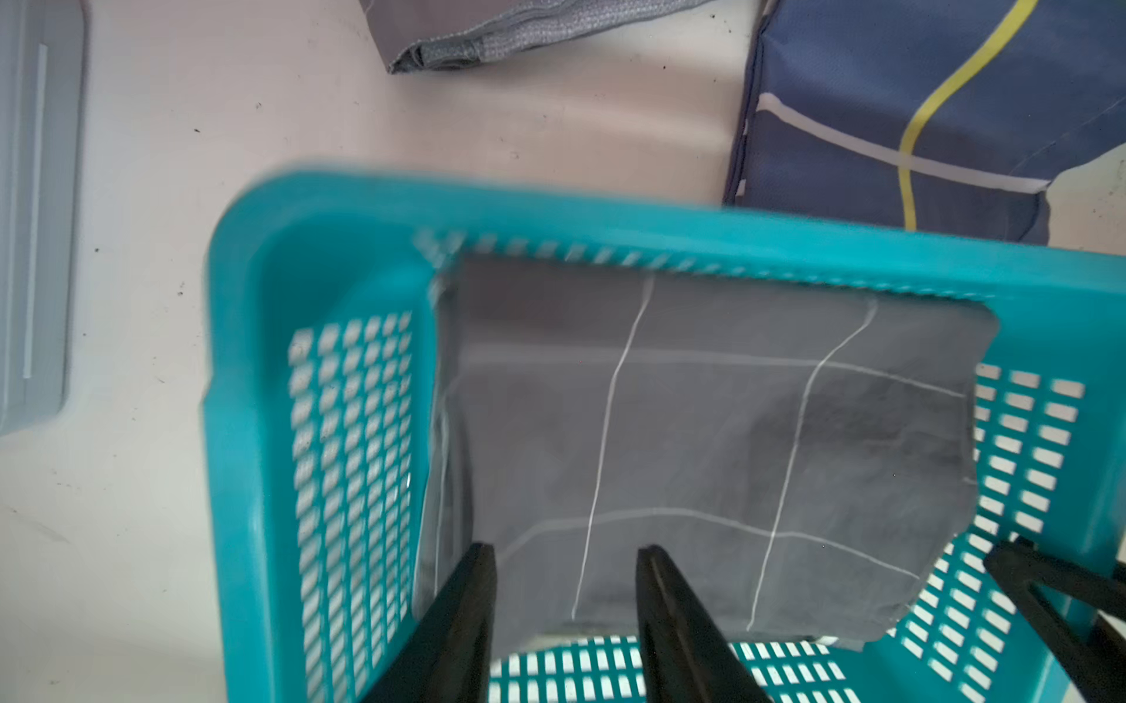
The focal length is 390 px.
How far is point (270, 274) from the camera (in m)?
0.109
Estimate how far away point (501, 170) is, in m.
0.210
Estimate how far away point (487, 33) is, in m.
0.181
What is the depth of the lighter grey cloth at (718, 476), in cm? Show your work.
Actual size ~ 25.8 cm
Edges: (439, 451), (975, 499)
Apparent size = sqrt((975 - 439)**2 + (499 - 451)**2) = 538 px
Depth = focal length * actual size / apparent size = 390 * 25.8 / 538 = 18.7 cm
